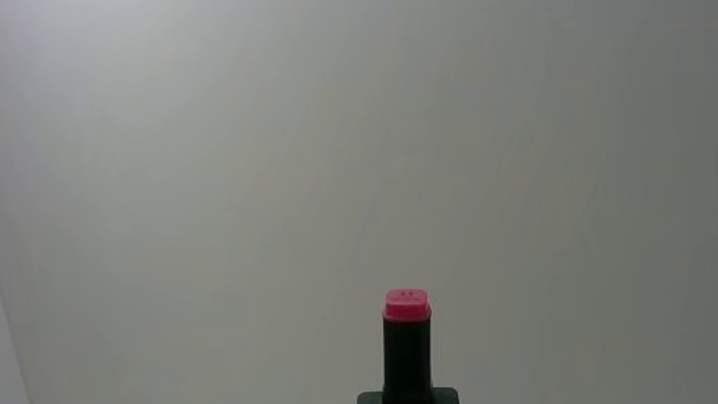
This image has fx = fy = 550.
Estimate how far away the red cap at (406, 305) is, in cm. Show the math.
True size: about 1.3 cm
Endpoints: (385, 305), (429, 305)
Size in the image = 429 - 385 = 44 px
Distance from the camera = focal length * true size / size in the image = 550 * 1.3 / 44 = 16.2 cm
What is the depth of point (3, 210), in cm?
69.5
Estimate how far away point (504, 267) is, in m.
0.379
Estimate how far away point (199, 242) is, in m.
0.534
